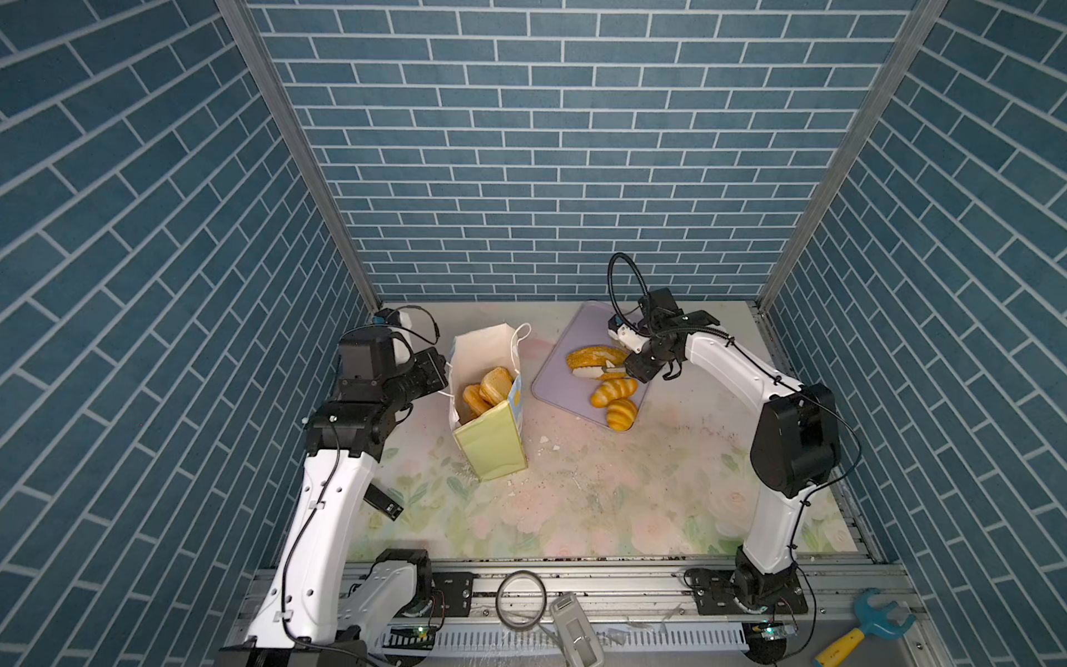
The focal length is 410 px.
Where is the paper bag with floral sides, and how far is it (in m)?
(484, 374), 0.851 m
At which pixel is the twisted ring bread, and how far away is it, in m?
(474, 403), 0.834 m
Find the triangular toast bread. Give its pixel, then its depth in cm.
(494, 388), 82.3 cm
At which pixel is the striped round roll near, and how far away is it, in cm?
(621, 413), 95.1 cm
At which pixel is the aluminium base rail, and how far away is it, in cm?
(629, 607), 74.0 cm
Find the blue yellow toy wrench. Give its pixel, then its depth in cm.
(879, 621), 70.5 cm
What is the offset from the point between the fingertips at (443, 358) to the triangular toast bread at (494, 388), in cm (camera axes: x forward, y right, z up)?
8.5, 8.1, -6.3
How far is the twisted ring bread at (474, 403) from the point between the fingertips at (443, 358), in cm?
14.0
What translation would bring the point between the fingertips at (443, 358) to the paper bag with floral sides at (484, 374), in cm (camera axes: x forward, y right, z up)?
11.3, 5.6, -3.9
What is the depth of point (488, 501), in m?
0.866
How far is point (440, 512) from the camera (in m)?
0.852
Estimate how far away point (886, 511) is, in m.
0.819
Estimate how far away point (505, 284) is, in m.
1.230
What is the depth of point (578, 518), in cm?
84.9
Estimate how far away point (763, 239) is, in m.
1.114
